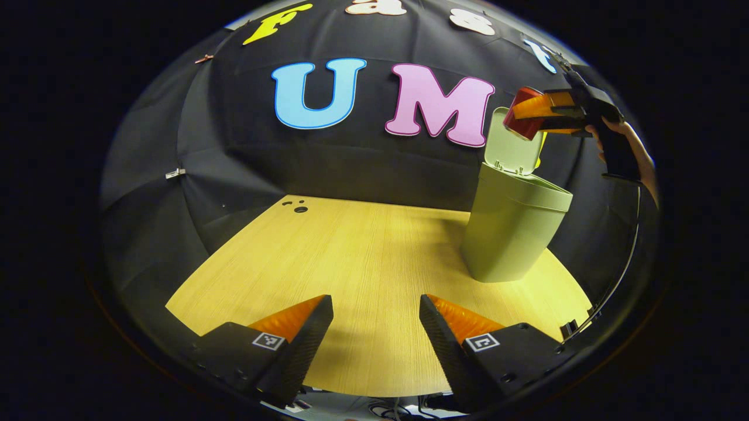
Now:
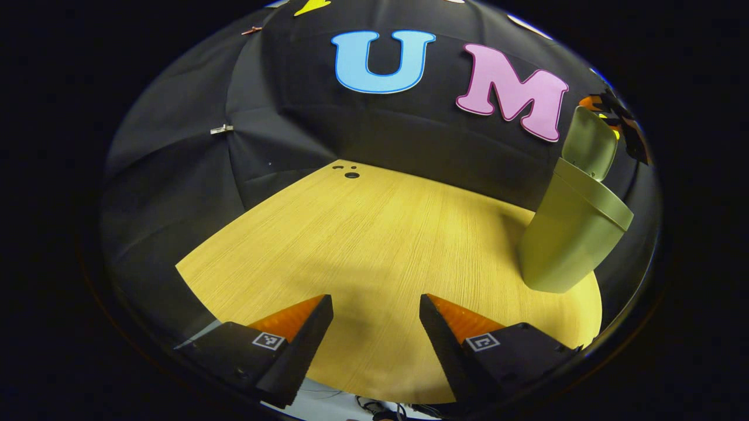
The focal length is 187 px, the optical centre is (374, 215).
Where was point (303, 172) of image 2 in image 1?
[256, 210]
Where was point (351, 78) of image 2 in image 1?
[289, 115]
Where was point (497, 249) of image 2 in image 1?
[441, 253]
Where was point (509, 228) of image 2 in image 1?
[451, 233]
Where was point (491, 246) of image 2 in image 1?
[436, 252]
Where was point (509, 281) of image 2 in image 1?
[458, 279]
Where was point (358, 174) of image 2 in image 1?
[306, 208]
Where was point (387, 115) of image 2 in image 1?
[324, 148]
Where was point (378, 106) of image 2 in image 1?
[315, 141]
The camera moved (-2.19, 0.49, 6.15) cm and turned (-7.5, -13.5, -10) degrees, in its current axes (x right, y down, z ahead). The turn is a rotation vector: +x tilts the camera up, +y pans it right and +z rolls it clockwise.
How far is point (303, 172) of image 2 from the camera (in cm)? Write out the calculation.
Same point in image 1: (256, 210)
Lens distortion: too large to triangulate
Depth by eye ≈ 73.6 cm
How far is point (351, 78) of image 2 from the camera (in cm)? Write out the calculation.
Same point in image 1: (289, 115)
Lens distortion: too large to triangulate
Depth by eye ≈ 44.2 cm
